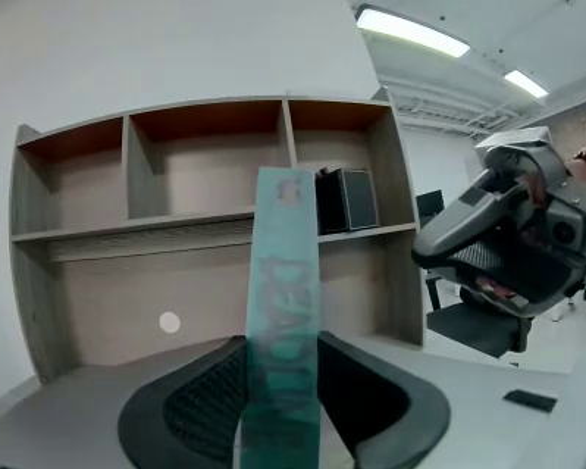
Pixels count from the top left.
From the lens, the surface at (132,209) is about 33.2 centimetres away.
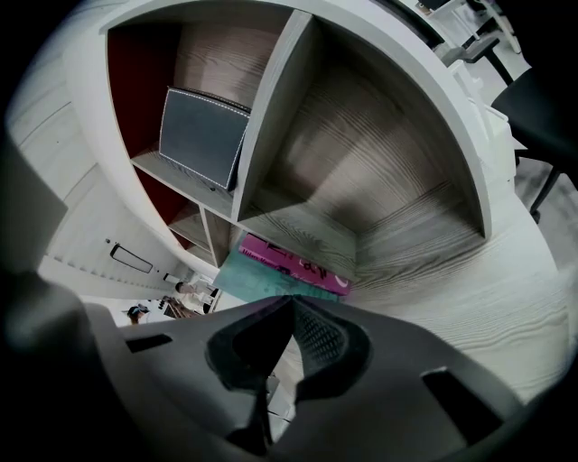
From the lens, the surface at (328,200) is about 27.7 centimetres away.
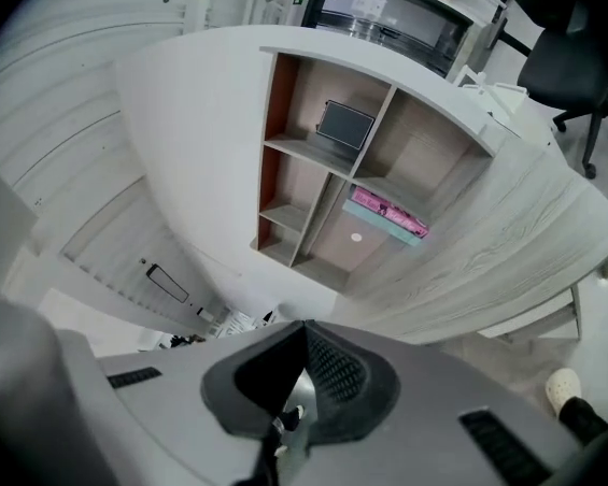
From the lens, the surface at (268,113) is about 35.6 centimetres away.
